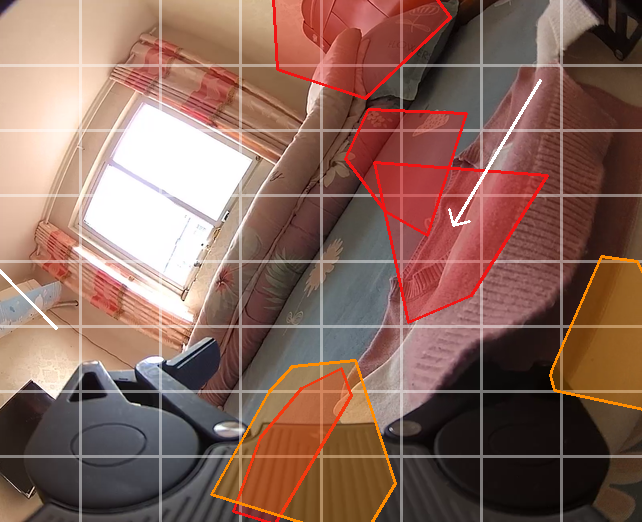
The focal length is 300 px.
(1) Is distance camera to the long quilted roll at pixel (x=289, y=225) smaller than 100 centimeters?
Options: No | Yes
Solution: Yes
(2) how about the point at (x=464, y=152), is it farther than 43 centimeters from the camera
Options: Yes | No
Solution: No
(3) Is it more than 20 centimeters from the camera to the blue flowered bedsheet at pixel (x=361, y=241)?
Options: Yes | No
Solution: Yes
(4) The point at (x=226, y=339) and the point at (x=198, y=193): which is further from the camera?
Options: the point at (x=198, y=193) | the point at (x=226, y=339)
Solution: the point at (x=198, y=193)
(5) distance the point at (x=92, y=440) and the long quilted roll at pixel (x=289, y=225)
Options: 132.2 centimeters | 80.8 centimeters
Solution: 80.8 centimeters
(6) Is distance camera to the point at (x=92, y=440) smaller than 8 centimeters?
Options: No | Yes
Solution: Yes
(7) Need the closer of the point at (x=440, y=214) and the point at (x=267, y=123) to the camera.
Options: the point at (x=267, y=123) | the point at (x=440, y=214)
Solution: the point at (x=440, y=214)
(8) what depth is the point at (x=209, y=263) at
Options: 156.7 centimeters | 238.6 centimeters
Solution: 238.6 centimeters
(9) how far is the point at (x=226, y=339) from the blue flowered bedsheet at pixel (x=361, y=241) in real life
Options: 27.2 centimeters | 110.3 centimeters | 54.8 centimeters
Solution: 54.8 centimeters
